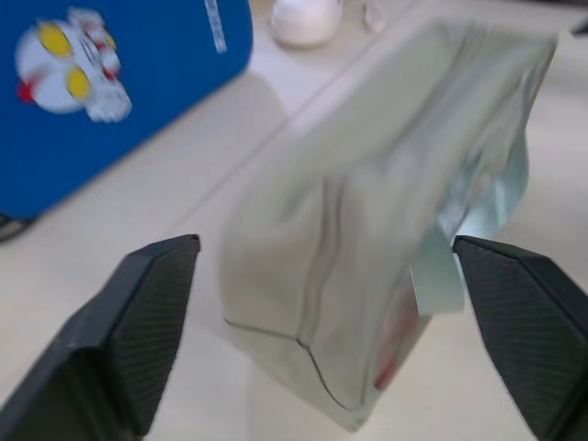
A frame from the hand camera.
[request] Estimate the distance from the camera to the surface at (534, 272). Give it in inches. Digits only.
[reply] 2.8
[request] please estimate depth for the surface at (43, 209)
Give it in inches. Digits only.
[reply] 13.0
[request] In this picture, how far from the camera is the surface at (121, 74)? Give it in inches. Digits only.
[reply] 13.2
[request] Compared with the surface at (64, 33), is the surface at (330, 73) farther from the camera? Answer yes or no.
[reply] yes
